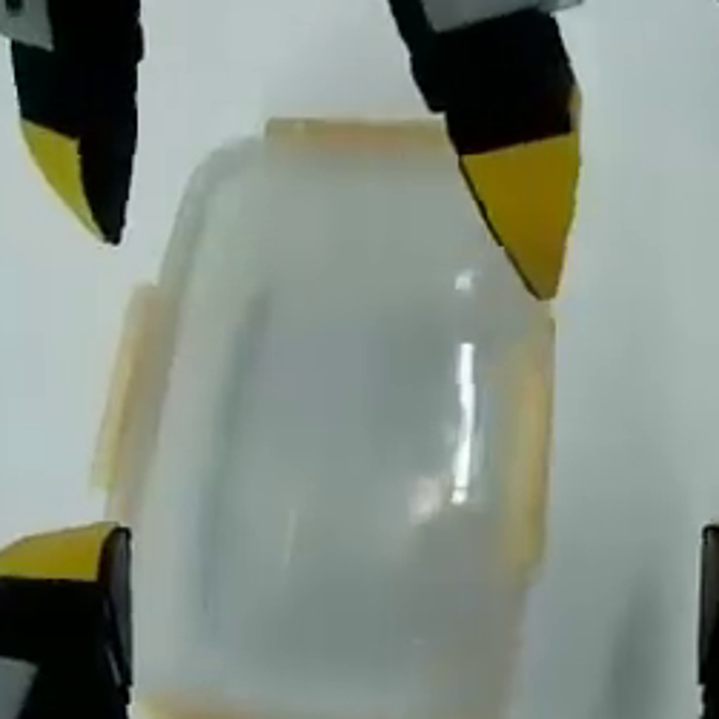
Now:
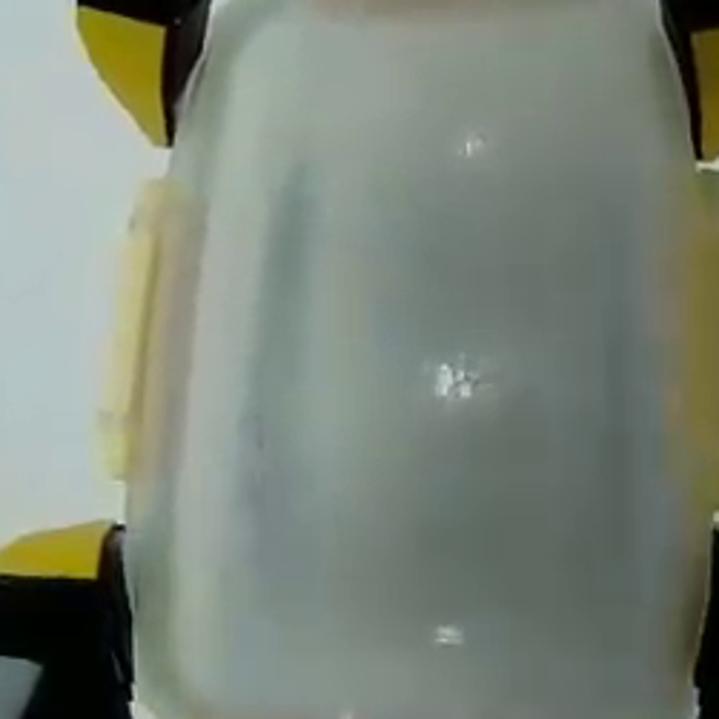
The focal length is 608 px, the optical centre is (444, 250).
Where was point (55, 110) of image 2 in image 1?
[54, 385]
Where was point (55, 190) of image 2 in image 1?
[59, 476]
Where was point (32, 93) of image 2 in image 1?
[30, 353]
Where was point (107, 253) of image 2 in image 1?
hidden
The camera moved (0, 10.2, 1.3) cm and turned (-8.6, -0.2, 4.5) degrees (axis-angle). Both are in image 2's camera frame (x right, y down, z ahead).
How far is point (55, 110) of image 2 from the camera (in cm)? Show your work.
Match in image 1: (54, 385)
Lens distortion: too large to triangulate
Depth ≈ 22.5 cm
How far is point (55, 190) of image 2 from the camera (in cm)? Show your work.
Match in image 1: (59, 476)
Lens distortion: too large to triangulate
Depth ≈ 21.0 cm
